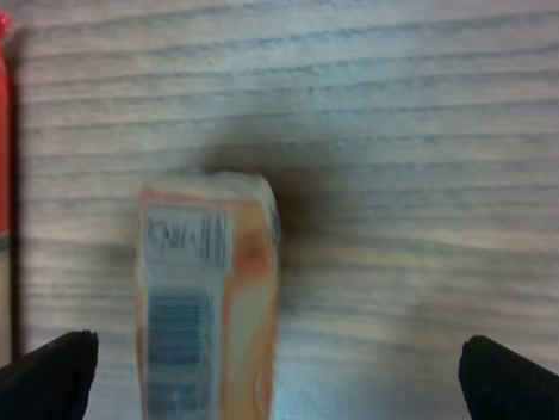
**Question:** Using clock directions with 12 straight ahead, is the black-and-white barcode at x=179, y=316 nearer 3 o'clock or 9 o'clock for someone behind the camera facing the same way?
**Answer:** 9 o'clock

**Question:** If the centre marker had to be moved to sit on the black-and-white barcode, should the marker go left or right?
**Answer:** left

